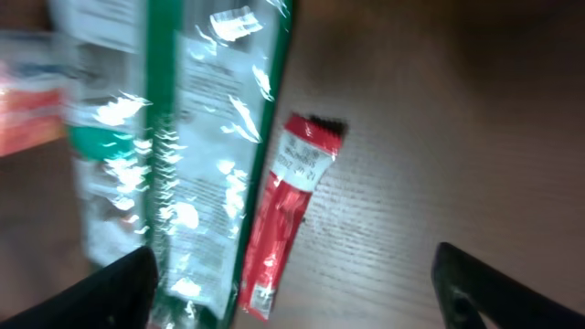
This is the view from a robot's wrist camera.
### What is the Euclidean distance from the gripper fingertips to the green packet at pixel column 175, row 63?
Roughly 0.122 meters.

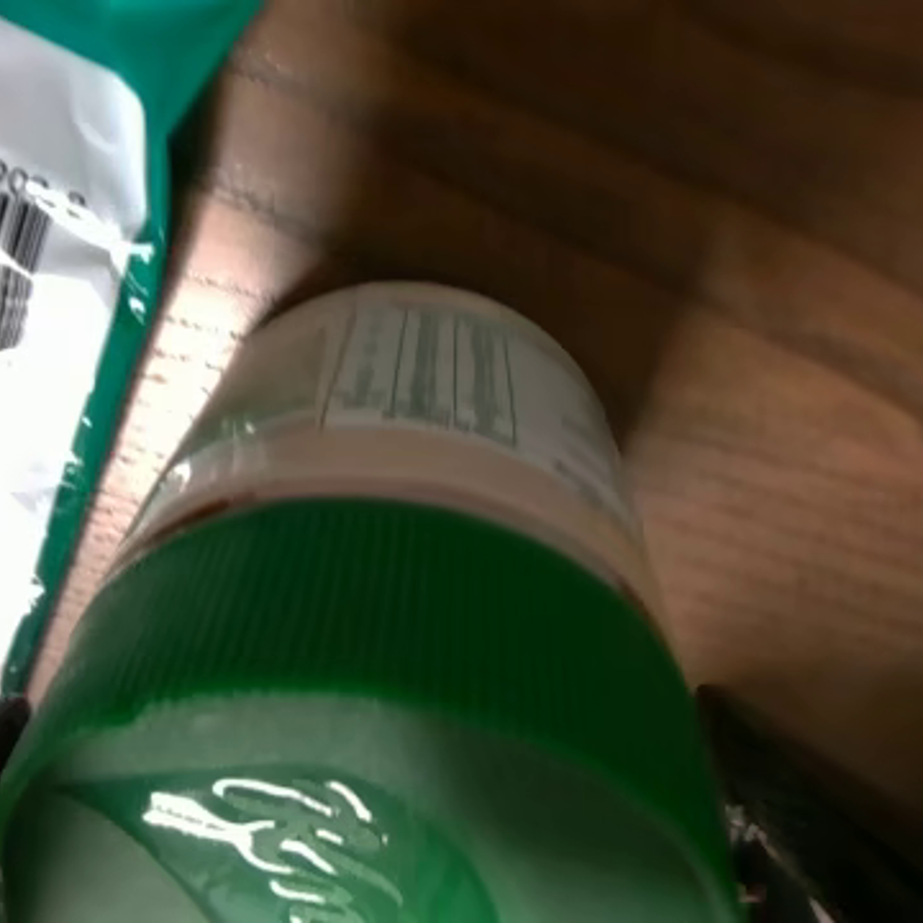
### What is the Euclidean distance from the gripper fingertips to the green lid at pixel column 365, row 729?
Roughly 0.037 meters.

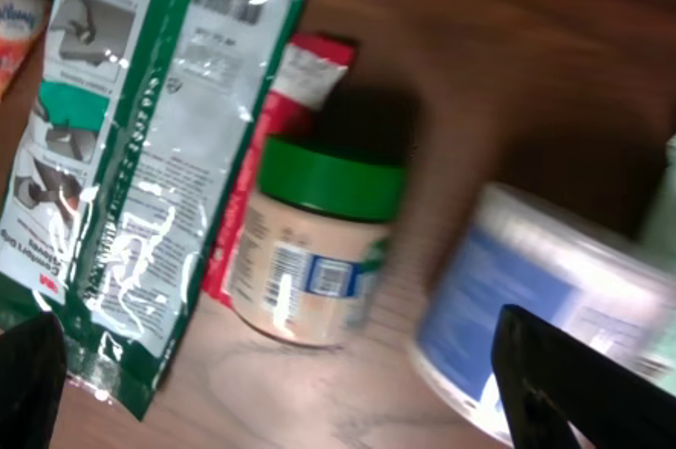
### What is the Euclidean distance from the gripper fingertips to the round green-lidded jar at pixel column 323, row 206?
Roughly 0.111 meters.

